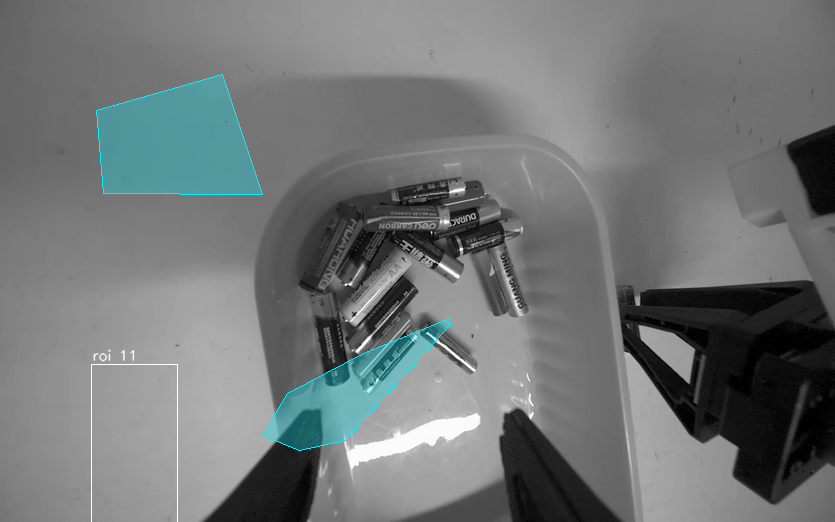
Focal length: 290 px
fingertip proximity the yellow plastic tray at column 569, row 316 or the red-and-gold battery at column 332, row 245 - the red-and-gold battery
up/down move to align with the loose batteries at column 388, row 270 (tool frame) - up 6 millimetres
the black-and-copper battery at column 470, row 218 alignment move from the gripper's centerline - right 34 millimetres and up 27 millimetres
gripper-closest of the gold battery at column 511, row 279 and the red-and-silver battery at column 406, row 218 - the red-and-silver battery
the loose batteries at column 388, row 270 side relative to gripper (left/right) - left
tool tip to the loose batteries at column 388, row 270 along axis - 82 millimetres
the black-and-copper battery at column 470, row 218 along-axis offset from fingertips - 106 millimetres
